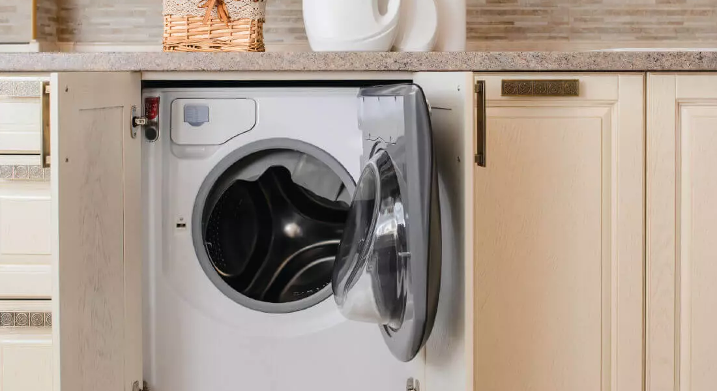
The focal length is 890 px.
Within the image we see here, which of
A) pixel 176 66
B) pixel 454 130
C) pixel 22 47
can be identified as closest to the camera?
pixel 454 130

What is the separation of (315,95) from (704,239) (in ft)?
2.68

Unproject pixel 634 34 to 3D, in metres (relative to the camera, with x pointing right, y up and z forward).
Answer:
(0.72, 0.42, 2.27)

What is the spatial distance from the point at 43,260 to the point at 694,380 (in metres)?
1.29

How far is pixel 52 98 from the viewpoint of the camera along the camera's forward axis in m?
1.44

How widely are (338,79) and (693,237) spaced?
76cm

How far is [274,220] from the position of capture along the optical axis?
183 cm

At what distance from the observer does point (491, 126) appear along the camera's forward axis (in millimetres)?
1699

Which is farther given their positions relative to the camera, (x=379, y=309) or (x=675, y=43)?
(x=675, y=43)

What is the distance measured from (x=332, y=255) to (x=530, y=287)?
0.41 meters

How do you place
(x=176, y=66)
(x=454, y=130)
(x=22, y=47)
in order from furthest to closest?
(x=22, y=47), (x=176, y=66), (x=454, y=130)

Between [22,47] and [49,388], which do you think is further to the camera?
[22,47]

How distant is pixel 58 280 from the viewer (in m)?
1.46

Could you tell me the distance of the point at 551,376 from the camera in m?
1.72

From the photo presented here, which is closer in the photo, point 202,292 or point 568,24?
point 202,292

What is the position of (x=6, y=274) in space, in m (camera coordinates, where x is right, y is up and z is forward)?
(-0.68, -0.15, 1.77)

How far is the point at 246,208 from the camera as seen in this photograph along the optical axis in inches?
71.8

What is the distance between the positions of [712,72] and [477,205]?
1.72 feet

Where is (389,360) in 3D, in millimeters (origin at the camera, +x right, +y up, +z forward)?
(62, -331, 1770)

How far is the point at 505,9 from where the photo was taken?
2.29 meters

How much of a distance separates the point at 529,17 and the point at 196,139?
0.98 metres

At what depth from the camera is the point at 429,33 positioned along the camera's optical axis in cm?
193

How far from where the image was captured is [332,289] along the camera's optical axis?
5.77 feet
